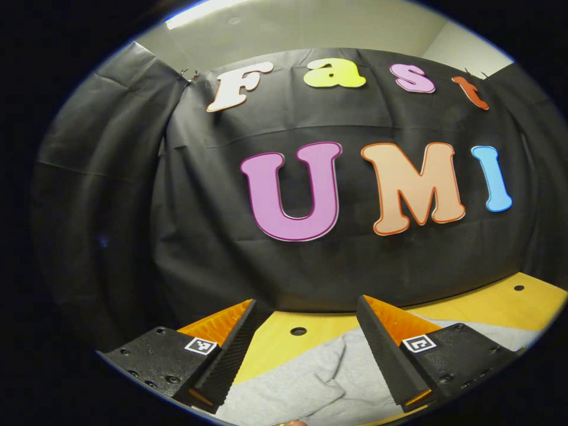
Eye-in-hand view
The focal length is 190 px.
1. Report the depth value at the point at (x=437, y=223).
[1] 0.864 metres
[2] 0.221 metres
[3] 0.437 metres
3
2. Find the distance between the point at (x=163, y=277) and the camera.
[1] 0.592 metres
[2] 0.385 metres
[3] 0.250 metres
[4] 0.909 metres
1
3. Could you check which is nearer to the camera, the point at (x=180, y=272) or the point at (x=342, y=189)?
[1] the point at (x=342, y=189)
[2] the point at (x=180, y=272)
1
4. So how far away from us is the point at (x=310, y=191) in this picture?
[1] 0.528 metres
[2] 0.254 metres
1
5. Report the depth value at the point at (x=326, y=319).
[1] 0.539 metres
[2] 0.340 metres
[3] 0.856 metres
1
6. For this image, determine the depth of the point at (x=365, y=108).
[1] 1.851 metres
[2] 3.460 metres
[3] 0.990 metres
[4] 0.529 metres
4
